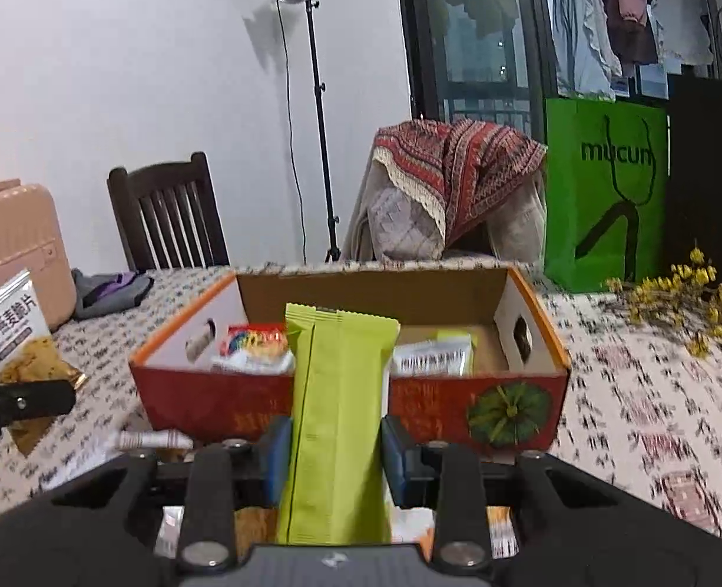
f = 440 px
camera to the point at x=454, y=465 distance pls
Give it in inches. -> ~3.3 inches.
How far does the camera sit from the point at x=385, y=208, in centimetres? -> ~121.7 centimetres.
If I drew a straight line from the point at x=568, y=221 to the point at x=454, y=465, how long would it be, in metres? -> ~0.558 metres.
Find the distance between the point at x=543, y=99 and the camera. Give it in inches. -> ~70.2 inches.
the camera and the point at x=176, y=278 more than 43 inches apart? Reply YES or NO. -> NO.
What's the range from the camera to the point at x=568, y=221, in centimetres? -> ~55.4 centimetres.
